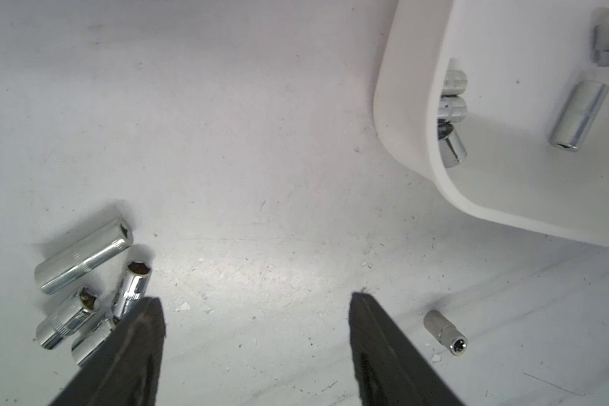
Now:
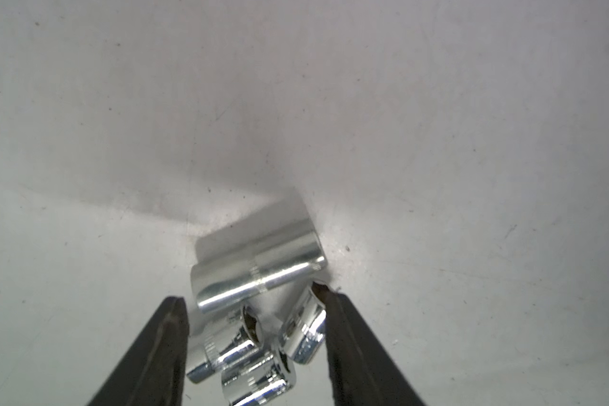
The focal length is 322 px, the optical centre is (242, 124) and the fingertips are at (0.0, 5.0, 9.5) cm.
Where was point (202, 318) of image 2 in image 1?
[56, 304]
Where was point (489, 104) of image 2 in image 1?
[224, 128]
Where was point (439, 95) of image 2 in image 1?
[191, 127]
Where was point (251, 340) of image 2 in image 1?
[86, 309]
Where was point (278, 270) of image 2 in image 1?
[95, 254]
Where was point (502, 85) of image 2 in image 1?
[230, 116]
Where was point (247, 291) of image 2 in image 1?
[74, 272]
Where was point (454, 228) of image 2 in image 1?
[224, 209]
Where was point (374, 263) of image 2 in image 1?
[176, 242]
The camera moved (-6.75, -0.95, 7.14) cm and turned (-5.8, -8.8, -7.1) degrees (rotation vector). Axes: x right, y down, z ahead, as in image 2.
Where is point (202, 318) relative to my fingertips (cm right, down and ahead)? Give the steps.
In image 1: (56, 304)
Lens distortion: small
Corrected for the turn = (56, 304) rotated by (5.8, 8.8, 7.1) degrees = (107, 234)
Shift in x = 107 - 202 = -95 px
Pixels from centre = 107 - 242 = -135 px
Depth = (focal length * move right - pixels from centre * move ahead) / shift = (322 * (-6.75) - (-135) * 7.14) / (-95) = (-2173.5 - (-963.9)) / (-95) = -1209.6 / (-95) = 12.7 cm
Right of the camera ~ -1.6 cm
Down from the camera ~ 7.2 cm
From the fingertips = (right, down, depth) - fingertips = (-1.6, 7.2, 12.7) - (0.0, 5.0, 9.5) = (-1.6, 2.2, 3.2) cm
Between the fingers? no
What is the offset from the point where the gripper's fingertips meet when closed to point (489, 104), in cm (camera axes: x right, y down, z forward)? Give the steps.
In image 1: (224, 128)
Lens distortion: small
Corrected for the turn = (224, 128) rotated by (5.8, 8.8, 7.1) degrees = (275, 96)
Shift in x = 275 - 489 = -214 px
Pixels from centre = 275 - 242 = 33 px
Depth = (focal length * move right - pixels from centre * move ahead) / shift = (322 * (-6.75) - 33 * 7.14) / (-214) = (-2173.5 - 235.62) / (-214) = -2409.12 / (-214) = 11.3 cm
Right of the camera = (x - centre x) * depth / focal length = (489 - 242) * 11.3 / 322 = 8.7 cm
Down from the camera = (y - centre y) * depth / focal length = (104 - 124) * 11.3 / 322 = -0.7 cm
From the fingertips = (right, down, depth) - fingertips = (8.7, -0.7, 11.3) - (0.0, 5.0, 9.5) = (8.7, -5.7, 1.8) cm
Between the fingers? no
